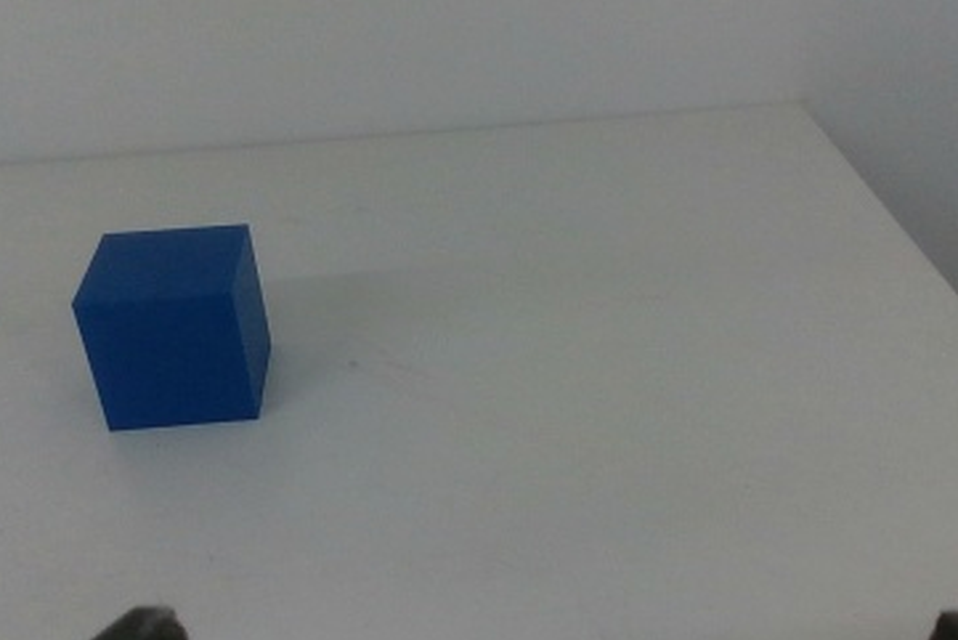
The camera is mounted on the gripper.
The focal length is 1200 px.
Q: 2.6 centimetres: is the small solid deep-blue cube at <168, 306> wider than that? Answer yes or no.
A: yes
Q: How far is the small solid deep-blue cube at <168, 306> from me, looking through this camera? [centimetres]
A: 38.7
